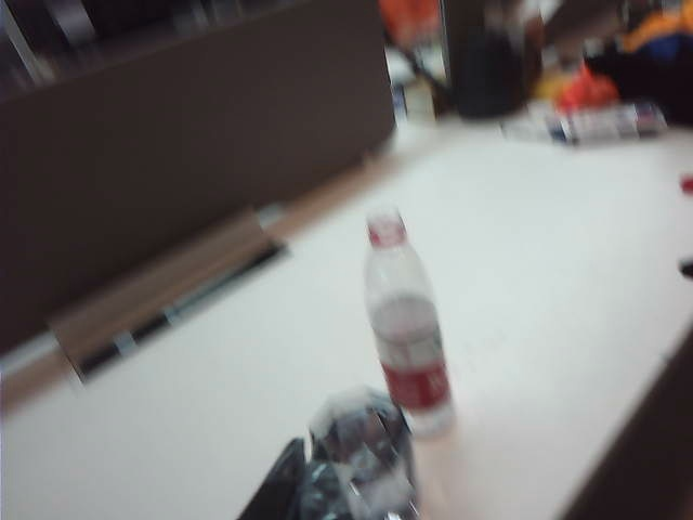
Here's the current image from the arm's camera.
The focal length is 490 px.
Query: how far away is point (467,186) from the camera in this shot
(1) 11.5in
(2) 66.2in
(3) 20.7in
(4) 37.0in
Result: (4) 37.0in
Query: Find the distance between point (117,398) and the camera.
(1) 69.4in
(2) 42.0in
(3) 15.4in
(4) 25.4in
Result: (4) 25.4in
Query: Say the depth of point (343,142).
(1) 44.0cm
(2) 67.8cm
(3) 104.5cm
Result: (3) 104.5cm
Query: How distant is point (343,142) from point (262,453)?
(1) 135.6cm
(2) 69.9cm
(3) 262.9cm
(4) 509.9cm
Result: (2) 69.9cm
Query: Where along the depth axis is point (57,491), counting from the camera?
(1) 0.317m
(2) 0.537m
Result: (2) 0.537m
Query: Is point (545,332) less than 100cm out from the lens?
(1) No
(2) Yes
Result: (2) Yes
